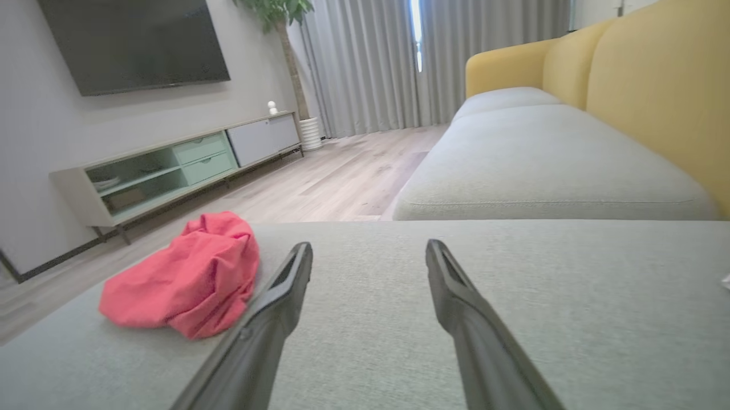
measured depth of the surface at 80,246: 1.68 m
the surface at 167,124 camera range: 2.13 m
less depth (the surface at 225,64 vs the surface at 545,90): The surface at 545,90
the surface at 76,40 depth estimate: 1.55 m
straight-line distance the surface at 76,40 to the surface at 545,90: 3.03 m
the surface at 271,60 camera distance: 3.08 m
camera range to the surface at 258,74: 2.92 m
